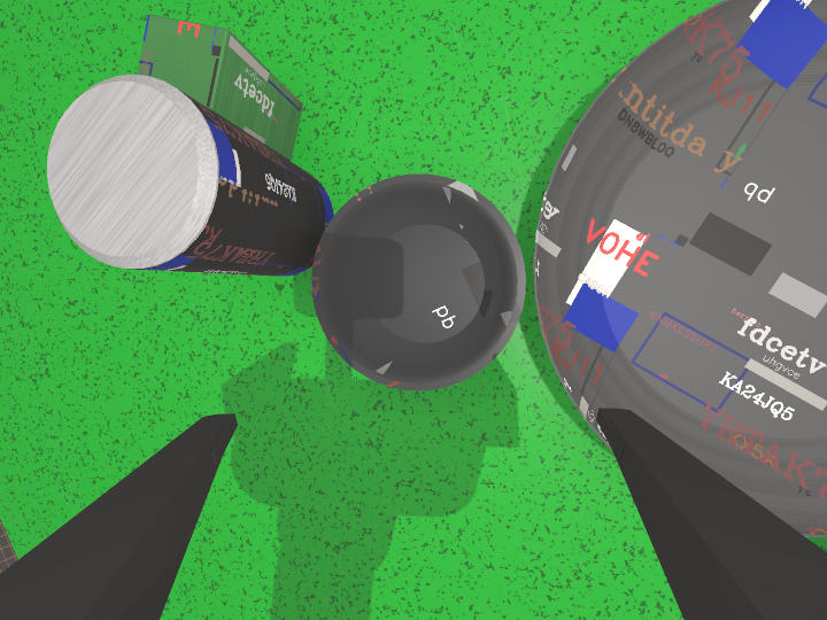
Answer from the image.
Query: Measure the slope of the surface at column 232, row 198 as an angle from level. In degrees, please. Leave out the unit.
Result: 90
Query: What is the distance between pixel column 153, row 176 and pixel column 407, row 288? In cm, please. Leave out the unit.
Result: 14.0
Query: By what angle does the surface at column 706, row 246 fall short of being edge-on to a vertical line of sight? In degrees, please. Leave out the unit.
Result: 90
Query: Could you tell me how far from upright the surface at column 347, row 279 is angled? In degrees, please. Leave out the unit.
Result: 32
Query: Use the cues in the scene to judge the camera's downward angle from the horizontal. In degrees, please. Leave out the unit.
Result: 80
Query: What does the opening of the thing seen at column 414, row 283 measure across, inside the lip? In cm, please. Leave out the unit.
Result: 10.0
